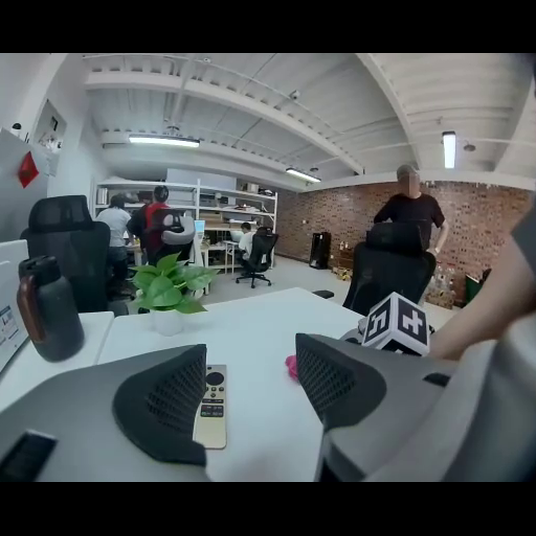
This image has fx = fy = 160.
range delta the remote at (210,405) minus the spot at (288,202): -16.7 feet.
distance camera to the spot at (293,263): 16.6 feet.
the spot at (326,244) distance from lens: 14.7 feet.
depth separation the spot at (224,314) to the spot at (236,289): 6.7 feet.
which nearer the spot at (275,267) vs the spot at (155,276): The spot at (155,276).
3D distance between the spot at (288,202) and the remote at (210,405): 18.8 feet.
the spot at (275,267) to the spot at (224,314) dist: 12.2 feet.
